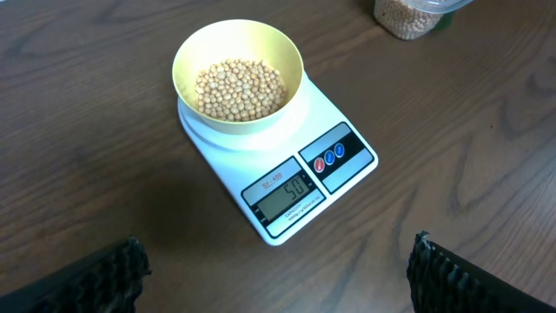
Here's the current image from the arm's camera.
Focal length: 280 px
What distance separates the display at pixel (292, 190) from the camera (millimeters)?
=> Its depth is about 279 millimeters.
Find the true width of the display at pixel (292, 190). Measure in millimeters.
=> 20 millimeters
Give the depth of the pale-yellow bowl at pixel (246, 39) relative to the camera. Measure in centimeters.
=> 29.3 centimeters, roughly.
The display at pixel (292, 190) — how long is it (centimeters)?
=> 5.1 centimeters.
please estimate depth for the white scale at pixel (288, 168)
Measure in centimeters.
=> 28.6 centimeters or so.
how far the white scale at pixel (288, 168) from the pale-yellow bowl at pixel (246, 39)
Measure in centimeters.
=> It comes to 14.1 centimeters.
